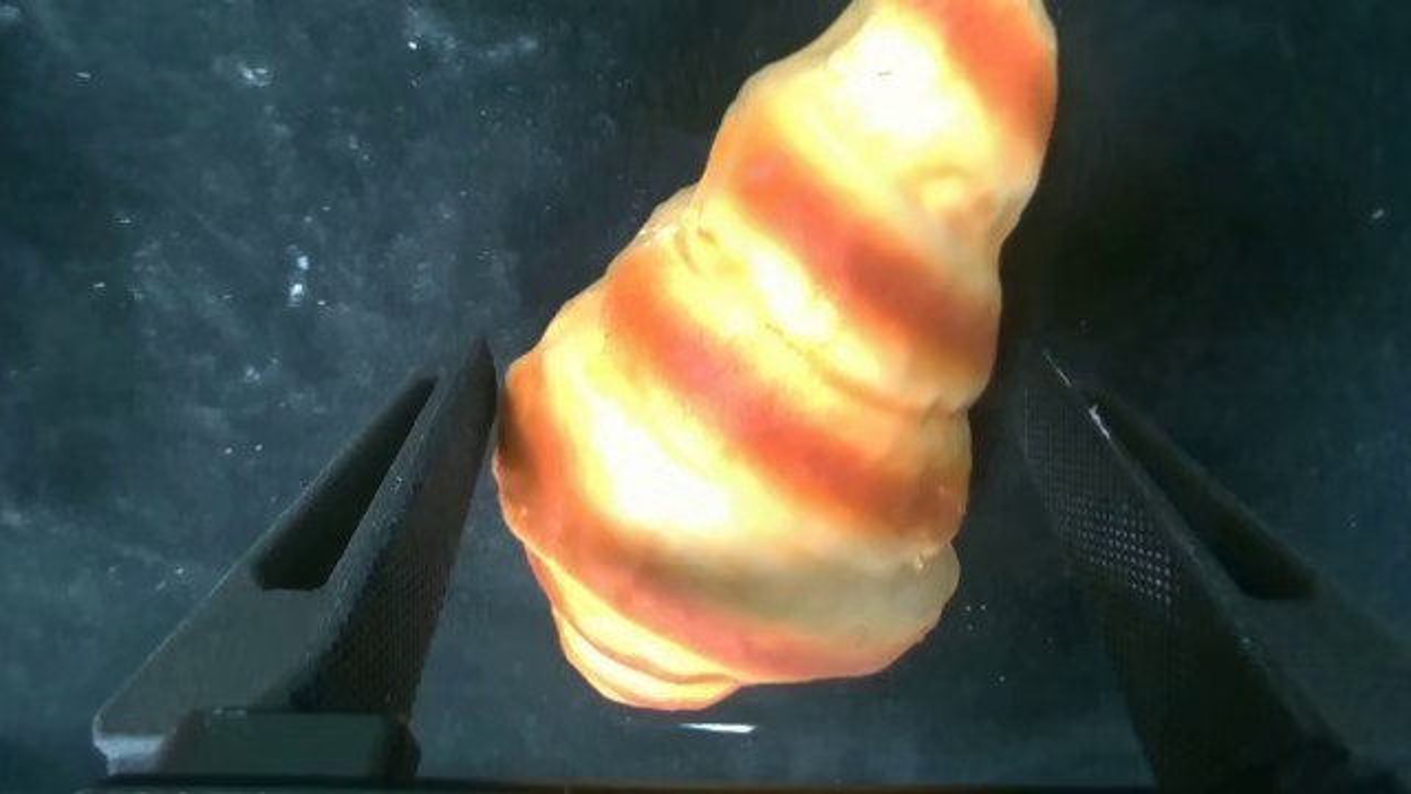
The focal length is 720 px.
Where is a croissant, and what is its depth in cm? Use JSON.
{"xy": [772, 376], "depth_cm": 9.1}
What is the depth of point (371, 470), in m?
0.096
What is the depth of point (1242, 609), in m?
0.075
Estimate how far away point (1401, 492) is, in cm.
13.5
